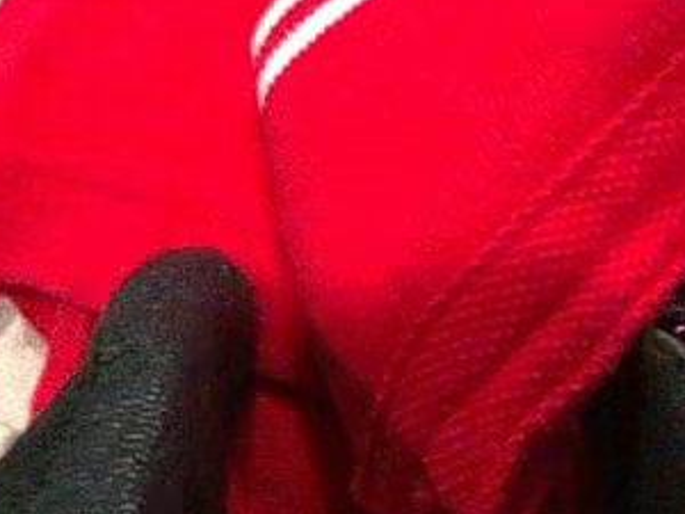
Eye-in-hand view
Distance (the red garment near column 469, row 346, the surface at column 76, row 71) - 3.7 inches.
Distance (the surface at column 610, row 85, the surface at column 279, row 90) - 1.5 inches.
Distance (the surface at column 361, row 316, the surface at column 103, row 19) - 3.5 inches.
Distance (the surface at column 302, row 97, the surface at column 147, row 307) - 1.1 inches.
